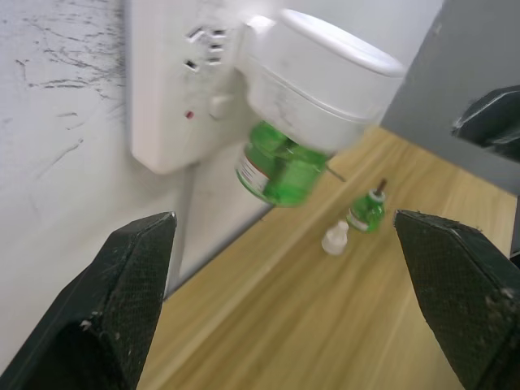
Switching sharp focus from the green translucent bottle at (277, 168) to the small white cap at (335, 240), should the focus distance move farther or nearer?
farther
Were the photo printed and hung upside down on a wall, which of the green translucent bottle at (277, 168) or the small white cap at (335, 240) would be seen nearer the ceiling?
the small white cap
